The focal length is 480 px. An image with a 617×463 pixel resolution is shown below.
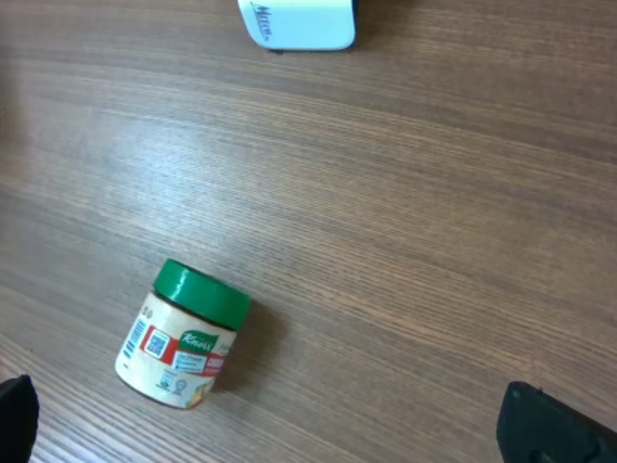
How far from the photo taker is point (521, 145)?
1.125ft

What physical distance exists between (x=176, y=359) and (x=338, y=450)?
12.2cm

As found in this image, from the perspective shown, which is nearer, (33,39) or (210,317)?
(210,317)

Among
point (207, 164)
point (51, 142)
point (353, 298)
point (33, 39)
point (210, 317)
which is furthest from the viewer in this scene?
point (33, 39)

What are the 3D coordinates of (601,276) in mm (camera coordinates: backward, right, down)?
(-311, 179, 27)

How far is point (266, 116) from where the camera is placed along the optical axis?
0.395m

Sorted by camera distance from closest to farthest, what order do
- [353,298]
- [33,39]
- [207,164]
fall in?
[353,298] < [207,164] < [33,39]

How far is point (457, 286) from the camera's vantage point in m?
0.328

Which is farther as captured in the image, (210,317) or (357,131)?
(357,131)

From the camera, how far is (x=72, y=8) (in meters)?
0.485

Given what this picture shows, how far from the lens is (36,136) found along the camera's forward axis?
0.451 metres

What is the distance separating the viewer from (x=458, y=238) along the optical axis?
0.336m

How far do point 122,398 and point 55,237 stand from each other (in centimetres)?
15.8

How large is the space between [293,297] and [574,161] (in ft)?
0.686

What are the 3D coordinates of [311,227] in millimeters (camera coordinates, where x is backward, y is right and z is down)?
(-361, 1, -3)

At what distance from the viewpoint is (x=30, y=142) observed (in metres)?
0.451

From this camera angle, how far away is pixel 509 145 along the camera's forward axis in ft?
1.131

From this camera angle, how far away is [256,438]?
1.087 ft

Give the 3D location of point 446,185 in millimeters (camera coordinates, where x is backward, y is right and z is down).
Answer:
(-347, 96, -32)

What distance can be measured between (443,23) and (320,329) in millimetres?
252

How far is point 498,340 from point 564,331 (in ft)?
0.124

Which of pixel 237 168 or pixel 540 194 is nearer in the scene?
pixel 540 194

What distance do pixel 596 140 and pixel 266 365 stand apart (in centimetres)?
26.9
